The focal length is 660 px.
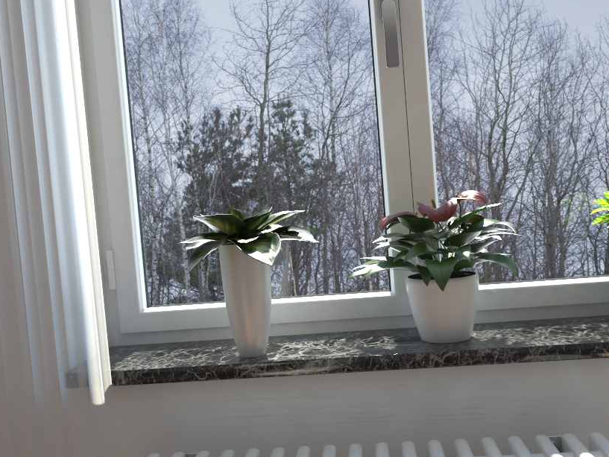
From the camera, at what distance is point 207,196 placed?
161 cm

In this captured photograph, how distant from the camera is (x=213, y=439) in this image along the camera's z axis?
1367 millimetres

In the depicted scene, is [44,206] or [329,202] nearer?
[44,206]

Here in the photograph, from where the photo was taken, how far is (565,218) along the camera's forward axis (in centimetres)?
153

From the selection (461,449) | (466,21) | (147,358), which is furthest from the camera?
(466,21)

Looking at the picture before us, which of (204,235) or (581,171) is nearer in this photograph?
(204,235)

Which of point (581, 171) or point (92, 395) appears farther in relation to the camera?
point (581, 171)

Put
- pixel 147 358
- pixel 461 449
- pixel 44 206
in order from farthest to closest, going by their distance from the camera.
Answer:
pixel 147 358, pixel 44 206, pixel 461 449

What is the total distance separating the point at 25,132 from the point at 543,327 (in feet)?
3.77

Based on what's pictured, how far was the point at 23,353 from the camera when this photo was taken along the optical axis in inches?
52.0

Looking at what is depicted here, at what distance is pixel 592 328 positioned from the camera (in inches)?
54.4

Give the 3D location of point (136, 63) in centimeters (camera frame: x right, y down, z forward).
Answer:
(-41, -40, 161)

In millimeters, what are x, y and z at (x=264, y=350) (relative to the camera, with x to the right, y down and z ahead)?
(-84, 254, 1380)

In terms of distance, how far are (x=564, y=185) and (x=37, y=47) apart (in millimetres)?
1172

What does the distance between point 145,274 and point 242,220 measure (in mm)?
415

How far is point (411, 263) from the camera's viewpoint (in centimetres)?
138

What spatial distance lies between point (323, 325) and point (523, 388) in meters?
0.48

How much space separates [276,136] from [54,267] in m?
0.59

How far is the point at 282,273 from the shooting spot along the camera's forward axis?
1.60 m

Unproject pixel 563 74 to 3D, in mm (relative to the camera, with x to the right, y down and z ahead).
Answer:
(597, -353, 1522)

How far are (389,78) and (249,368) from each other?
72cm

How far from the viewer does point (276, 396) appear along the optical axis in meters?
1.35

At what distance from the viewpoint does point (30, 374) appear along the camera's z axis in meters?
1.33
